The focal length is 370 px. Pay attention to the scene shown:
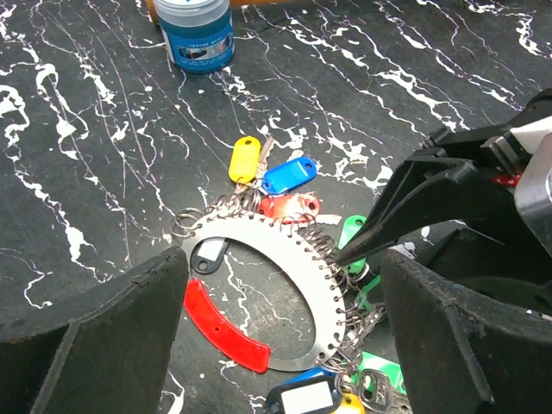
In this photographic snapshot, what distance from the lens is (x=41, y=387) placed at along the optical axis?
6.3cm

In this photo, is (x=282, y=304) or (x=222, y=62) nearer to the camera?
(x=282, y=304)

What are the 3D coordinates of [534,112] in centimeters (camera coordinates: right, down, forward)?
(11.7, -4.3, 16.4)

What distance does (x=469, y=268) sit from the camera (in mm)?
180

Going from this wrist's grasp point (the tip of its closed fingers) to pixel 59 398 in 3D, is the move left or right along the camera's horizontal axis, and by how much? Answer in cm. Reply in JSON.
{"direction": "left", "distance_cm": 4.2}

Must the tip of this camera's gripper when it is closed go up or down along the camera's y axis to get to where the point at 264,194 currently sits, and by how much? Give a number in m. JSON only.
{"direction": "up", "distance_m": 0.029}

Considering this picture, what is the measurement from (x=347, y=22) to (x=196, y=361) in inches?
14.13

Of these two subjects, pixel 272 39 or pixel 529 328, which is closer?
pixel 529 328

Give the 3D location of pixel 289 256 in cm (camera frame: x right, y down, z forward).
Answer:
(1.0, 3.5, 26.7)

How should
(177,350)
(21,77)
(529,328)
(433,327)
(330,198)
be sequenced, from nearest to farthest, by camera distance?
(529,328) < (433,327) < (177,350) < (330,198) < (21,77)

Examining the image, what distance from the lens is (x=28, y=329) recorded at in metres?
0.068

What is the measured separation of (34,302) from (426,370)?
26.4 cm

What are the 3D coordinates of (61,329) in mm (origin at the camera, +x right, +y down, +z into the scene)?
(-40, 23, 70)

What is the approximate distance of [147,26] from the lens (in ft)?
1.276

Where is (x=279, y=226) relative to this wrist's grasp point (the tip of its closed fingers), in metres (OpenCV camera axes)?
(0.000, -0.005, 0.126)

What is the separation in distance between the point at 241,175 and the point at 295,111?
86 millimetres

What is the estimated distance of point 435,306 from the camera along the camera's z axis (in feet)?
0.301

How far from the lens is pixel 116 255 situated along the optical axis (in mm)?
276

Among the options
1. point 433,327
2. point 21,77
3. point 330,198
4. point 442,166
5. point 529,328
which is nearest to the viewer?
point 529,328

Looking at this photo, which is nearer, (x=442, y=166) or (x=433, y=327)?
(x=433, y=327)

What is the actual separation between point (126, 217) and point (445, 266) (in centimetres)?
22.7

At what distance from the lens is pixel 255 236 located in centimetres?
27.4

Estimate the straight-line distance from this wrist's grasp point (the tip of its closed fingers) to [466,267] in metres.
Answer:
0.099

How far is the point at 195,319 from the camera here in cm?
25.2

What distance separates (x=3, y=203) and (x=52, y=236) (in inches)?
2.09

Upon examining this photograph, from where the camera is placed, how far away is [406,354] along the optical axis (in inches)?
4.53

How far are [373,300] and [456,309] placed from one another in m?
0.180
